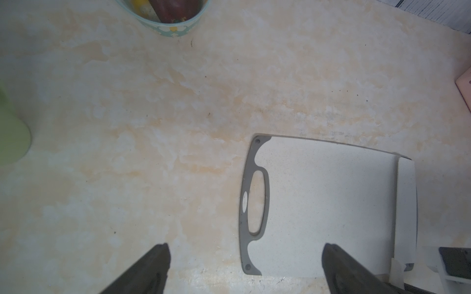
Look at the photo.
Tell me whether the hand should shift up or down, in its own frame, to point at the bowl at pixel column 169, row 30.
up
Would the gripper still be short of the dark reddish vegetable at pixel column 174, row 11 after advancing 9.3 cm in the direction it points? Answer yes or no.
yes
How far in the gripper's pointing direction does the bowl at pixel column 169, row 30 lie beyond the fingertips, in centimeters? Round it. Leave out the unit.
19
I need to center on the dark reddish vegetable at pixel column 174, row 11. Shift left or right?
left
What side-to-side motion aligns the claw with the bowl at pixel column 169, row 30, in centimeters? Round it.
9 left
